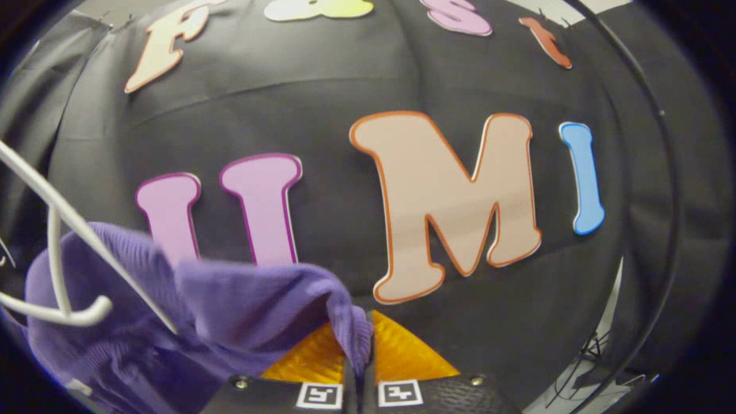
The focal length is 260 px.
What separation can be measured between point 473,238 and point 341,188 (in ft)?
0.685

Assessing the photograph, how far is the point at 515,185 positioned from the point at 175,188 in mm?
546

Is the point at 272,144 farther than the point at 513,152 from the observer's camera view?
No

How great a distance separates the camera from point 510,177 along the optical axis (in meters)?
0.369

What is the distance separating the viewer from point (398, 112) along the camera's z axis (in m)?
0.323

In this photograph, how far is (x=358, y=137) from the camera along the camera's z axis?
12.41 inches

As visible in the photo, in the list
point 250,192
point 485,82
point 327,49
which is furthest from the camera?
point 485,82

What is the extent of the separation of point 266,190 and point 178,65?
1.269 feet

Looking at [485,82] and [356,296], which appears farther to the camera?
[485,82]

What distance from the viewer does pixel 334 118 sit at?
13.15 inches

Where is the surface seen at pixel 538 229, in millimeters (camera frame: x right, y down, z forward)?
(311, 45, 382)

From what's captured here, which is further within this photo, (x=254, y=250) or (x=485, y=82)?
(x=485, y=82)

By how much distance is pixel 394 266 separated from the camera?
1.088ft

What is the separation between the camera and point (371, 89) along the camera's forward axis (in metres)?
0.347

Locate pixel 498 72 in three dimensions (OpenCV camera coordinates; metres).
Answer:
(0.279, -0.322, 0.410)

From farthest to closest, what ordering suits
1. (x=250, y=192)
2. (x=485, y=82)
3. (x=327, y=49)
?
(x=485, y=82)
(x=327, y=49)
(x=250, y=192)

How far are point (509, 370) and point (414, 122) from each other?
0.587 m

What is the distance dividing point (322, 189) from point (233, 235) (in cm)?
14.9

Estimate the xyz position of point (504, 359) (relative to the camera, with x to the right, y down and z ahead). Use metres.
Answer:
(0.282, 0.347, 0.367)

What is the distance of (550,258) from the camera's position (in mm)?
388

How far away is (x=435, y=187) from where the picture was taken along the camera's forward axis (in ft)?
1.096

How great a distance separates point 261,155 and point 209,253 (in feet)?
0.589

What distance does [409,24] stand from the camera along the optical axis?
1.327 feet
